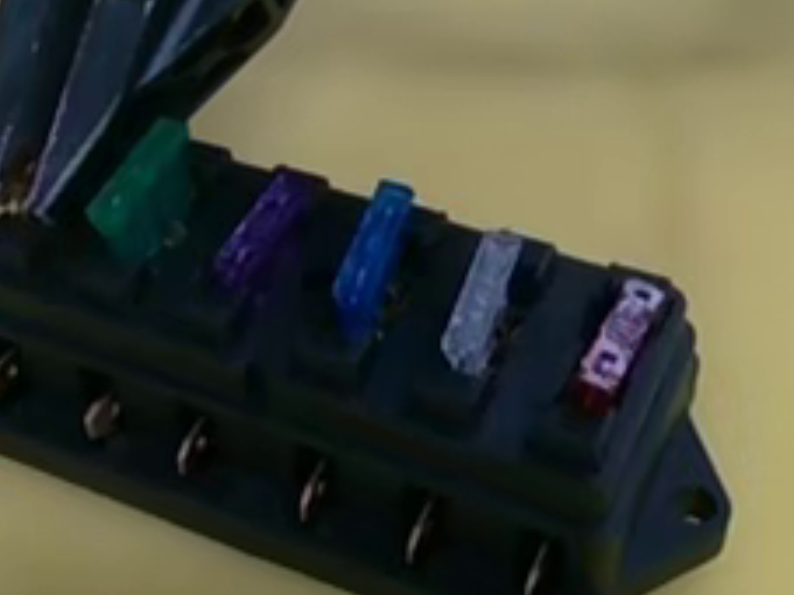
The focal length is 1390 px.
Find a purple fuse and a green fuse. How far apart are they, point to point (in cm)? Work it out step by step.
Purple fuse: at (243, 267), depth ≈ 16.9 cm
Green fuse: at (141, 208), depth ≈ 17.1 cm
Difference in the image plane ≈ 1.4 cm
Depth difference = 17.1 - 16.9 = 0.2 cm
Total distance = sqrt(difference in the image plane^2 + depth difference^2) = sqrt(1.4^2 + 0.2^2) = 1.4 cm
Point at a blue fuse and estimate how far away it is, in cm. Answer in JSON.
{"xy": [358, 288], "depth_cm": 16.3}
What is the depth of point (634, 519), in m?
0.165
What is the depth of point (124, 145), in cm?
17.1
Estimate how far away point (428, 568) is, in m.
0.165
